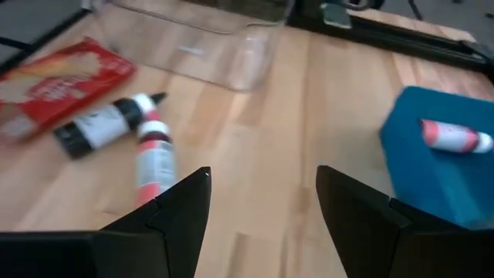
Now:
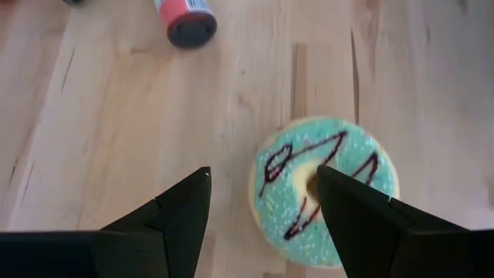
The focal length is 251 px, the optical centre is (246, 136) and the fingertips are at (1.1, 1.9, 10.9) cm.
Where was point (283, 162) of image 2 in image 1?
out of view
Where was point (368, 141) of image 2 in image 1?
out of view
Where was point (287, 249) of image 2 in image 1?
out of view
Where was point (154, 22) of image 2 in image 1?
[131, 193]
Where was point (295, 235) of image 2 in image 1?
out of view
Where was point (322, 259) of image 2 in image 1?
out of view
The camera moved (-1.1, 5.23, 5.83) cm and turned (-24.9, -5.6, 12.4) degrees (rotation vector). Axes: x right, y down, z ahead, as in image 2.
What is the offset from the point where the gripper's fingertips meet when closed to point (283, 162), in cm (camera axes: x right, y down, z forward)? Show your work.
In image 1: out of view, so can't triangulate
Estimated depth: about 13.4 cm
Right of the camera = (x - centre x) * depth / focal length = (283 - 246) * 13.4 / 251 = 2.0 cm
Down from the camera = (y - centre y) * depth / focal length = (162 - 136) * 13.4 / 251 = 1.4 cm
Offset = (right, down, depth) - fingertips = (2.0, 1.4, 13.4) - (1.1, 1.9, 10.9) = (0.9, -0.5, 2.5) cm
Between the fingers? no
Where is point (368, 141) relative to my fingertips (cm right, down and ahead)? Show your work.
In image 1: out of view, so can't triangulate
Estimated depth: about 13.5 cm
Right of the camera = (x - centre x) * depth / focal length = (368 - 246) * 13.5 / 251 = 6.6 cm
Down from the camera = (y - centre y) * depth / focal length = (141 - 136) * 13.5 / 251 = 0.3 cm
Offset = (right, down, depth) - fingertips = (6.6, 0.3, 13.5) - (1.1, 1.9, 10.9) = (5.5, -1.6, 2.6) cm
Between the fingers? no
